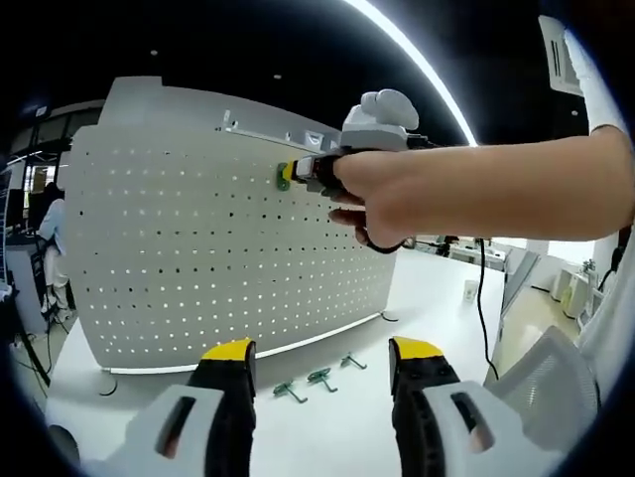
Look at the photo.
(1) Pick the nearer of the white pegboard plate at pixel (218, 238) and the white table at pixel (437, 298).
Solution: white pegboard plate
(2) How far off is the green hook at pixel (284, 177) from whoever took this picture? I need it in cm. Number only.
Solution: 29.9
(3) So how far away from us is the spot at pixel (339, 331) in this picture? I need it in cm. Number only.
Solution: 47.1
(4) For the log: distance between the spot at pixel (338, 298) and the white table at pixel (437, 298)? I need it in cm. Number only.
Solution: 51.2
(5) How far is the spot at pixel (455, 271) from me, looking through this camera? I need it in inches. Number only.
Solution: 47.9
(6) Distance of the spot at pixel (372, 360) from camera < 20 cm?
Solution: No
